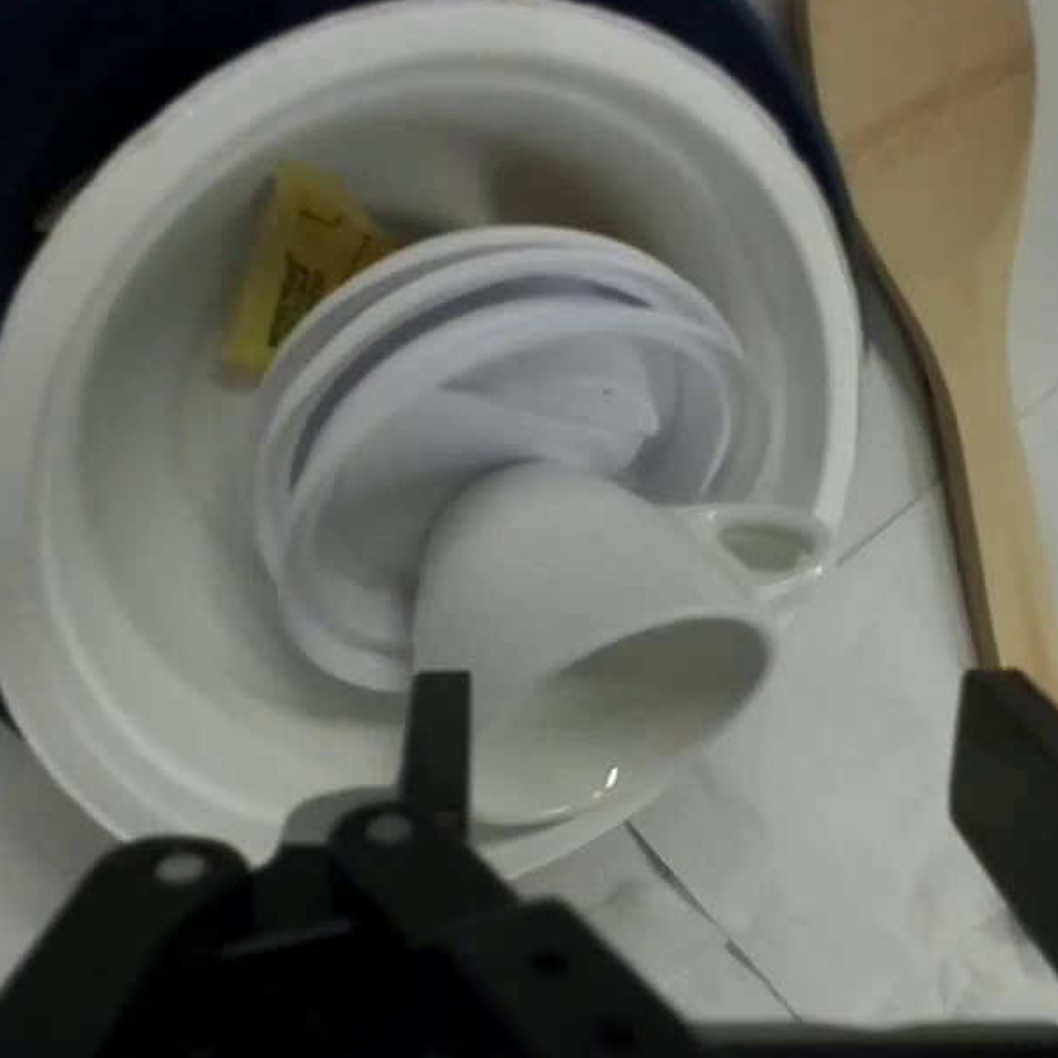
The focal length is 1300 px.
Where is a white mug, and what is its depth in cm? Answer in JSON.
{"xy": [605, 600], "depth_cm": 19.9}
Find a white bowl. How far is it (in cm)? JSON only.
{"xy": [496, 108], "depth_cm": 19.8}
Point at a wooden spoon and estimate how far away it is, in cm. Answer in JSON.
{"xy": [920, 34], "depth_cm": 27.9}
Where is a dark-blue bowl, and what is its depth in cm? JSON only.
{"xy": [101, 16], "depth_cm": 20.5}
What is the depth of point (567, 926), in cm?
10.0
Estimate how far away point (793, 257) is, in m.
0.21
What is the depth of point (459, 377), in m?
0.21
